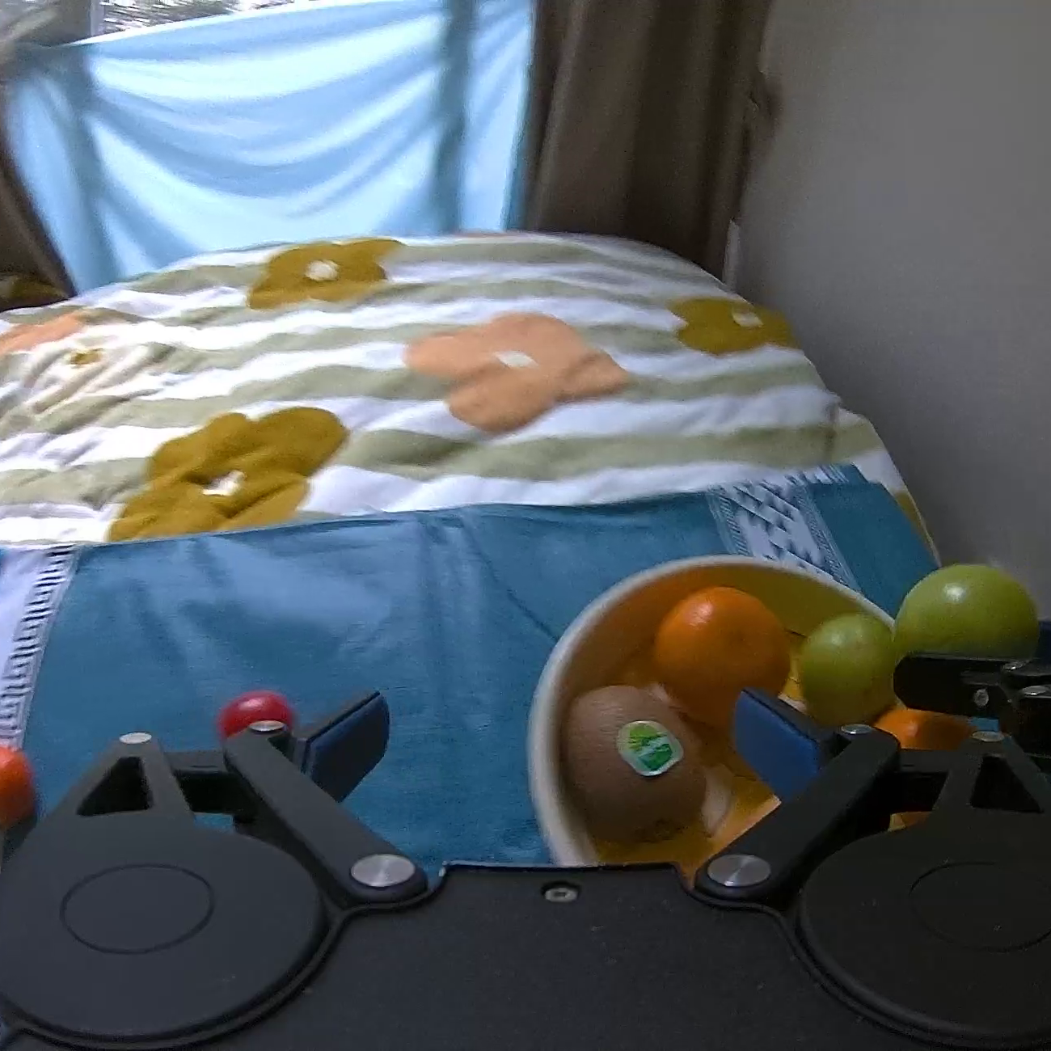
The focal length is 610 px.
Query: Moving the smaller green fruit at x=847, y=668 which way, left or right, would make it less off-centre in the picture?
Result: Left
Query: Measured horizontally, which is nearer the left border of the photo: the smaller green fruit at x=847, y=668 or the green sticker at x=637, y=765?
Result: The green sticker
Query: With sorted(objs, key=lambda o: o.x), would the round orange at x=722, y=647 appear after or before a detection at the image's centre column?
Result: After
